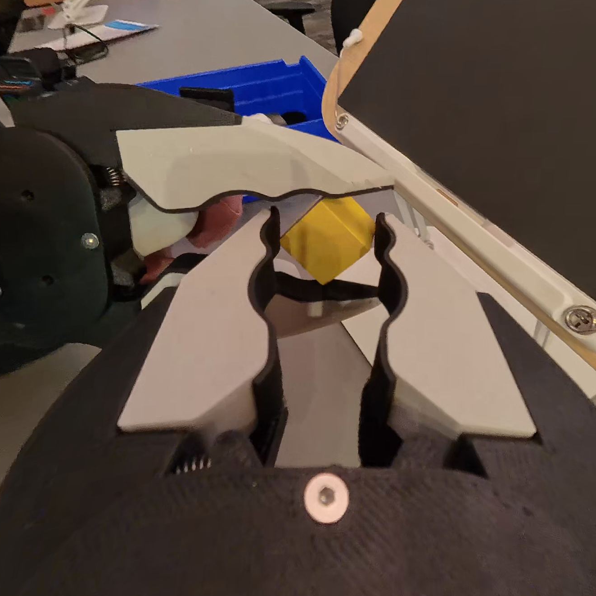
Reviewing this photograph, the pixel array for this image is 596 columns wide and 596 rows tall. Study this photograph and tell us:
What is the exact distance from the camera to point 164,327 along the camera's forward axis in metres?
0.085

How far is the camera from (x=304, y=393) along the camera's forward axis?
320 millimetres

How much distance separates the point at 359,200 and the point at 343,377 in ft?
0.788

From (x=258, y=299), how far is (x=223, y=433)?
39mm

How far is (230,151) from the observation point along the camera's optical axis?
0.114 metres

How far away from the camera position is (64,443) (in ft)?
0.218

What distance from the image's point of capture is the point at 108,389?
0.074 metres

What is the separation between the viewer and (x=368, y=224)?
13.0 centimetres

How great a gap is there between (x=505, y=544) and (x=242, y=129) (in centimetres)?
11.4

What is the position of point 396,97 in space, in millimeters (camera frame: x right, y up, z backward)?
(68, 138, -225)

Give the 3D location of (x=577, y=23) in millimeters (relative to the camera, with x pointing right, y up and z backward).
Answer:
(140, 137, -153)

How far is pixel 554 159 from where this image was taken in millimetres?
157

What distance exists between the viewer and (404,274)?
0.313 feet

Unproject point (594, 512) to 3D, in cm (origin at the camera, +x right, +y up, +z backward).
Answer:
(4.3, -3.0, -5.4)

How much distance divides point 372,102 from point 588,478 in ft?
0.818

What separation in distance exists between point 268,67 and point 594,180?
1.691ft

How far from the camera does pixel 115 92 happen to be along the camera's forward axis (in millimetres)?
109
